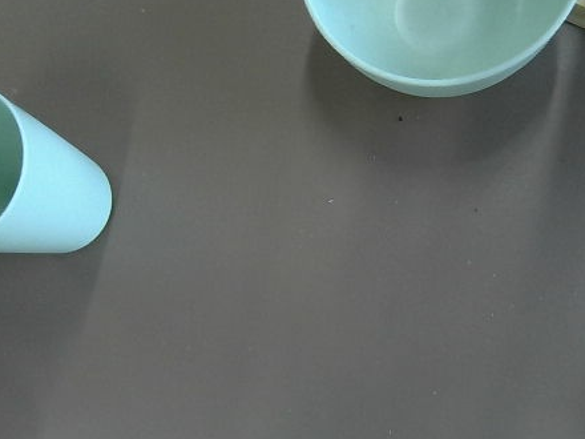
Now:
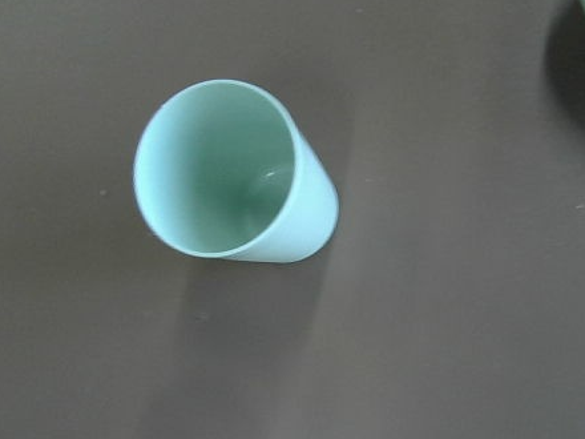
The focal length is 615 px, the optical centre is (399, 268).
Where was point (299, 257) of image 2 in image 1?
[74, 247]
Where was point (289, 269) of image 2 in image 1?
[68, 259]
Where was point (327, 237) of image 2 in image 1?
[103, 228]
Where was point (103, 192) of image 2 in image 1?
out of view
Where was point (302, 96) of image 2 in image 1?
[84, 92]
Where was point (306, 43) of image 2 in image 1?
[90, 40]
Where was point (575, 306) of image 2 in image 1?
[323, 293]
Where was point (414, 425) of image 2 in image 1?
[176, 404]
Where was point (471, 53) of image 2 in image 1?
[241, 55]
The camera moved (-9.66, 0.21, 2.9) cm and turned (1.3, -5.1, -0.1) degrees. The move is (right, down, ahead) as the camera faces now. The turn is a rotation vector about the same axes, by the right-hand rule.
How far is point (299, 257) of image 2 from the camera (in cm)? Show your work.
Match in image 1: (74, 247)
Lens distortion: small
Corrected for the turn = (74, 247) rotated by (-1.3, 5.1, 0.1) degrees = (141, 261)
Parallax in x = 141 − 299 = -158 px
Pixels from centre = 141 − 399 = -258 px
Depth = (focal length × move right − pixels from centre × move ahead) ÷ parallax = (615 × (-9.66) − (-258) × 2.9) ÷ (-158) = (-5940.9 − (-748.2)) ÷ (-158) = -5192.7 ÷ (-158) = 32.9 cm
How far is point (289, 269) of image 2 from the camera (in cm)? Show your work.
Match in image 1: (68, 259)
Lens distortion: small
Corrected for the turn = (68, 259) rotated by (-1.3, 5.1, 0.1) degrees = (136, 273)
Parallax in x = 136 − 289 = -153 px
Pixels from centre = 136 − 399 = -263 px
Depth = (focal length × move right − pixels from centre × move ahead) ÷ parallax = (615 × (-9.66) − (-263) × 2.9) ÷ (-153) = (-5940.9 − (-762.7)) ÷ (-153) = -5178.2 ÷ (-153) = 33.8 cm
